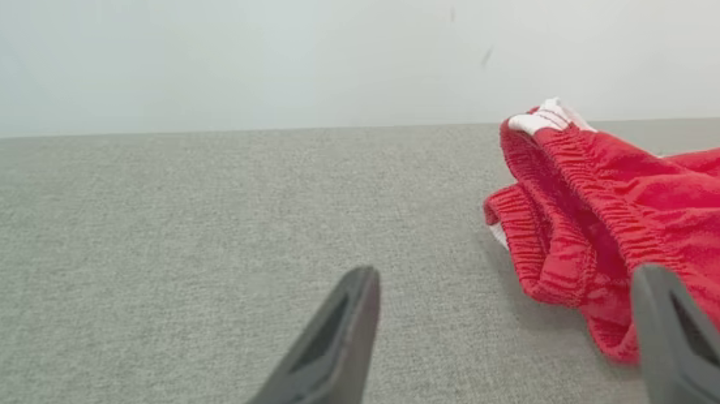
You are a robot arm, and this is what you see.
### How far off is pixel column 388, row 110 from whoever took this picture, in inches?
~22.3 inches

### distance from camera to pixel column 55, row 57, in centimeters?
~52.8 centimeters

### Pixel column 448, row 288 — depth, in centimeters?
~24.1 centimeters

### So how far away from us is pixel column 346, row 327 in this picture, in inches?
~3.5 inches

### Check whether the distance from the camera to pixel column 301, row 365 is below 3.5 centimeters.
no

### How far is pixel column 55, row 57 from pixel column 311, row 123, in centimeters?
~19.0 centimeters

